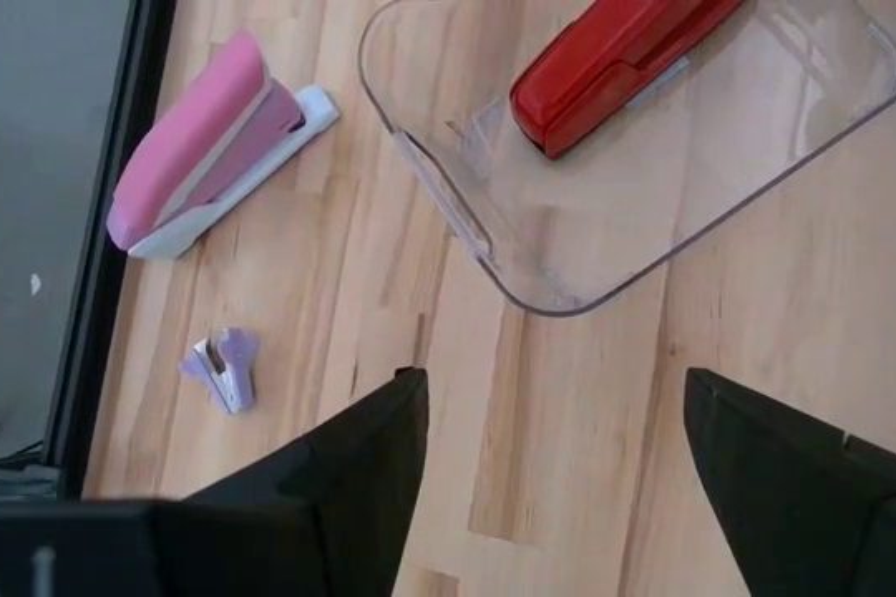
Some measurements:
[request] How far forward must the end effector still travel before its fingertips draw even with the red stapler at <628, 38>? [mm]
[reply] 203
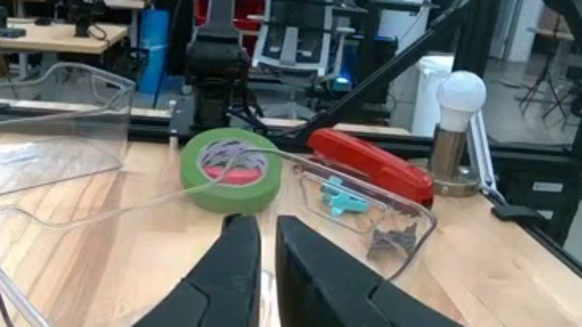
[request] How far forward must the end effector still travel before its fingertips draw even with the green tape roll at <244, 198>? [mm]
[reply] 397
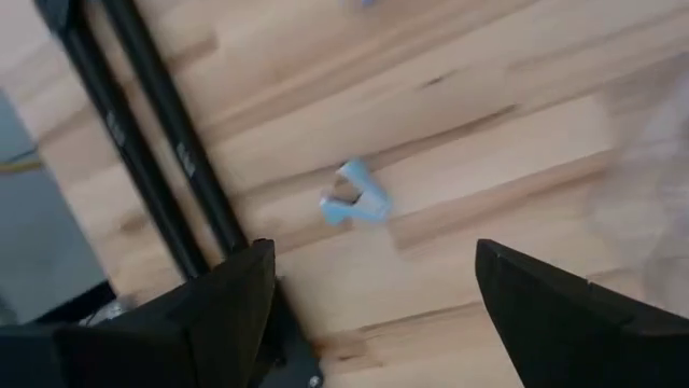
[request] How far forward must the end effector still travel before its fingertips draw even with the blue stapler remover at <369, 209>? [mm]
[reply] 168
